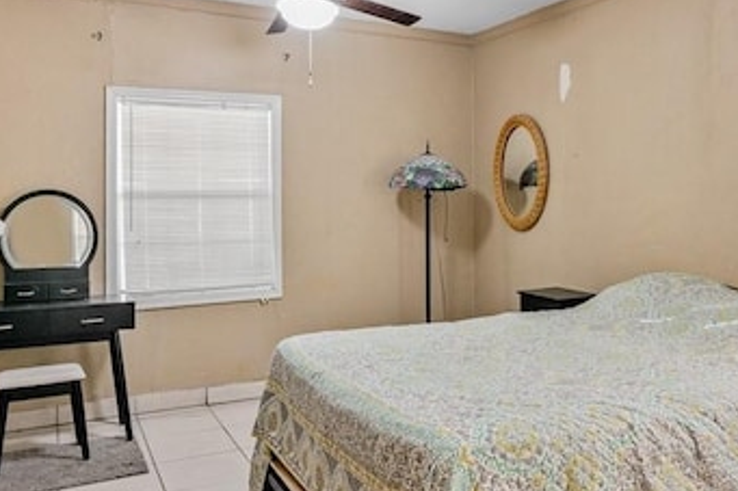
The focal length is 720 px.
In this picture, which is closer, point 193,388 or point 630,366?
point 630,366

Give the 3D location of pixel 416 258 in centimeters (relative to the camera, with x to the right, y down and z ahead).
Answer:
(40, 10, 572)

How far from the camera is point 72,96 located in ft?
15.6

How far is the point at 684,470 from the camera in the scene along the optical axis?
214 centimetres

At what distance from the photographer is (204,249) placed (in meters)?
5.10

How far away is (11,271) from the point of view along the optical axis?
4.56 meters

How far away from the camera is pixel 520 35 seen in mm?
5177

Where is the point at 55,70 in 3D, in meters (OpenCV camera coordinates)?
(-1.90, -1.09, 4.70)

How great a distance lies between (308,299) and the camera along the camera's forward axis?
538 cm

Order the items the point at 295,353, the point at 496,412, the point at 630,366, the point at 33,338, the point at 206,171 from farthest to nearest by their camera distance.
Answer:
the point at 206,171
the point at 33,338
the point at 295,353
the point at 630,366
the point at 496,412

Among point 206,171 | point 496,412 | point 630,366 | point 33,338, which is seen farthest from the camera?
point 206,171

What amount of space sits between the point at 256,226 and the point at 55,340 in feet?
4.78

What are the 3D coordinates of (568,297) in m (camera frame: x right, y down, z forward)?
(1.25, 0.33, 4.36)

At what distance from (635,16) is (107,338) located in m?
3.63

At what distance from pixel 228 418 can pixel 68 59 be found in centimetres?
246

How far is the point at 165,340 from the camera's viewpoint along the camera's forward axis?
5.02m

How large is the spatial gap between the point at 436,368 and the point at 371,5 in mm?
1880

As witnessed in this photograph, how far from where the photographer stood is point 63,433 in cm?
462

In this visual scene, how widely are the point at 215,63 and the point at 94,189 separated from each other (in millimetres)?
1135

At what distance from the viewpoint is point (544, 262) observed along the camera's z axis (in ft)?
16.5

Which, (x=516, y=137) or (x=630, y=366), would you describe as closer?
(x=630, y=366)

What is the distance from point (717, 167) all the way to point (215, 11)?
135 inches

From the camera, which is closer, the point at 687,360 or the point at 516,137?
the point at 687,360
